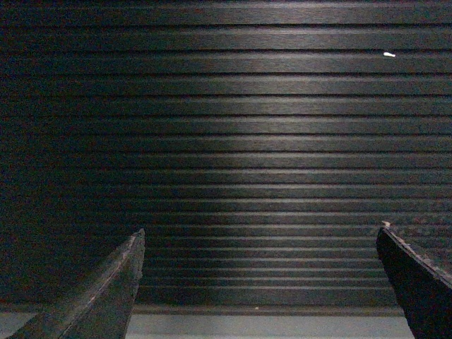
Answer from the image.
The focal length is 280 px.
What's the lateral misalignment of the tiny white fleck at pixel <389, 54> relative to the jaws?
About 15 centimeters right, I think.
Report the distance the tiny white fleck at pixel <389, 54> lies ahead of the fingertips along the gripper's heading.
24 centimeters along the approach axis.
